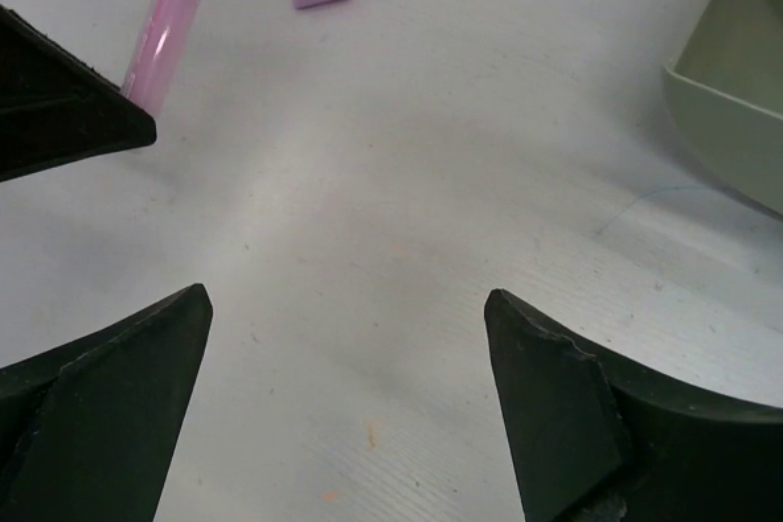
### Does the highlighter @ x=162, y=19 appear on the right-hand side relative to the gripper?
No.

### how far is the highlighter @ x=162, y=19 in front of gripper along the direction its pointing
That'd be 5.1 inches.

